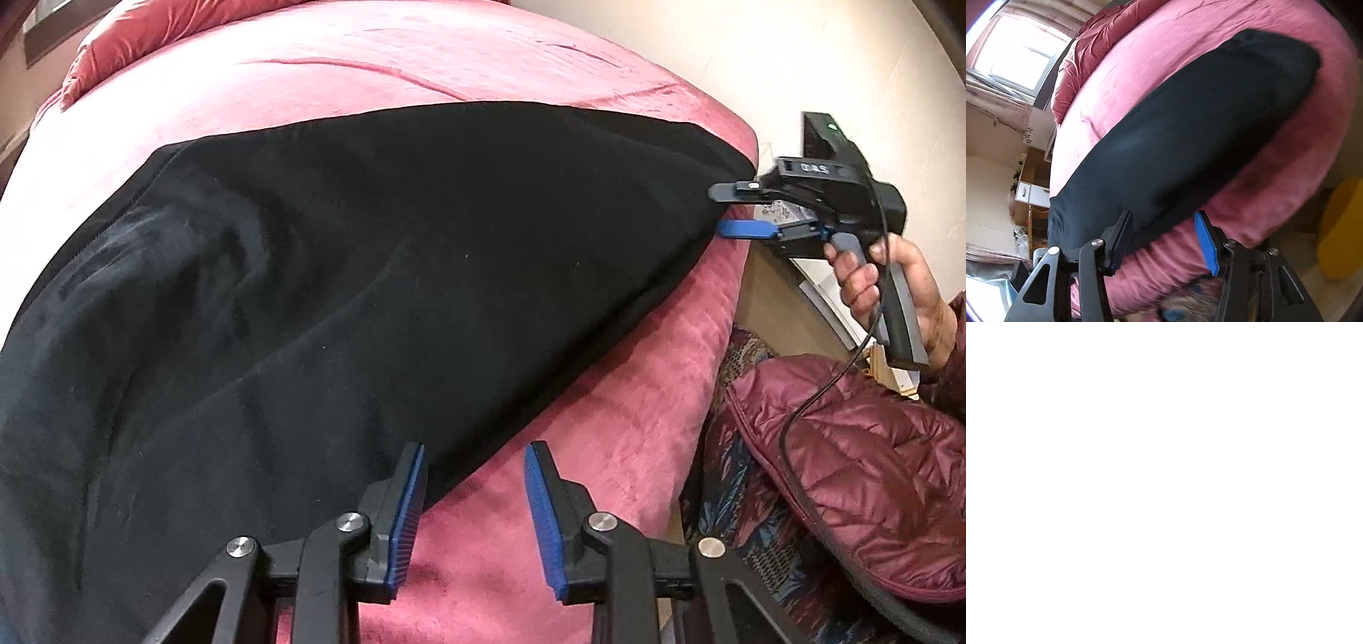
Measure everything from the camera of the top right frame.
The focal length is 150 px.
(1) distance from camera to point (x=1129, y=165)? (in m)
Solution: 0.180 m
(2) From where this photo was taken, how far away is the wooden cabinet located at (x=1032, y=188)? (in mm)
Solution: 1297 mm
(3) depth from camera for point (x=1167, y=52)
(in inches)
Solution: 10.1 in
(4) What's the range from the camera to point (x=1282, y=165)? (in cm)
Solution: 10.3 cm
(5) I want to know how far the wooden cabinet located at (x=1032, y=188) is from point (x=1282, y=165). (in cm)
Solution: 201.2 cm
